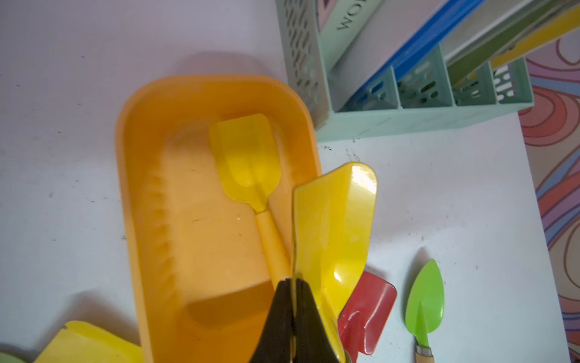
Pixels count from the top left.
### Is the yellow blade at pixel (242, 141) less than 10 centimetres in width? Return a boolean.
True

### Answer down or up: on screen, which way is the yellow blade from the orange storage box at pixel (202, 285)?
Up

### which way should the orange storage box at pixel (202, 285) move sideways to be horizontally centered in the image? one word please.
Right

